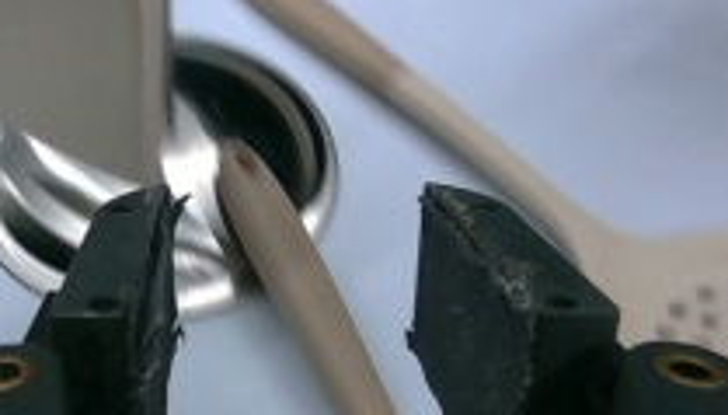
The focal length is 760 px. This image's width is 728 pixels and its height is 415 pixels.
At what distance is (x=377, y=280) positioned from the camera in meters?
0.279

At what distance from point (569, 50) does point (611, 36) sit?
28 millimetres

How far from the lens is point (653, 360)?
0.246 feet

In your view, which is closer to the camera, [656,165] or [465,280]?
[465,280]

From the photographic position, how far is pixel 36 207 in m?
0.260

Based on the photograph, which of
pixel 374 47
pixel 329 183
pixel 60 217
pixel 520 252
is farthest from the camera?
pixel 374 47

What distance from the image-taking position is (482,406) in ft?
0.283

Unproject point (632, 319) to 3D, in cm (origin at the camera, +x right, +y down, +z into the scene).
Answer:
(8.9, 3.8, 27.6)

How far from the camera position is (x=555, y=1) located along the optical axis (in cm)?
40.9

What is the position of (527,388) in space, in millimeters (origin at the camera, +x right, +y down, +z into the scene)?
(15, 18, 77)

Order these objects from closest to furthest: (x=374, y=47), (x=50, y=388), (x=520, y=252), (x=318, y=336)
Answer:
(x=50, y=388) → (x=520, y=252) → (x=318, y=336) → (x=374, y=47)

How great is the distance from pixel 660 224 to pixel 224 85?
18.4cm

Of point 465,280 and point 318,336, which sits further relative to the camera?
point 318,336

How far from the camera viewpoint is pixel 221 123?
0.304 metres

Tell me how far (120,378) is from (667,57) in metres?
0.375

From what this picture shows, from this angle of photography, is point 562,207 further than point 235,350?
Yes

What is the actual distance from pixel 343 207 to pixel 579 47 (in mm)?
163

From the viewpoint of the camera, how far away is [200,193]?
0.276m

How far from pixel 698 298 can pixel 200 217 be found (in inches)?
6.91

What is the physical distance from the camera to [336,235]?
288 millimetres

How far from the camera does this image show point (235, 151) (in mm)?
262

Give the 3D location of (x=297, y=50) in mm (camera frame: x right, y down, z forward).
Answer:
(-32, -73, 349)

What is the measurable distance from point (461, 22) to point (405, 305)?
0.559 ft
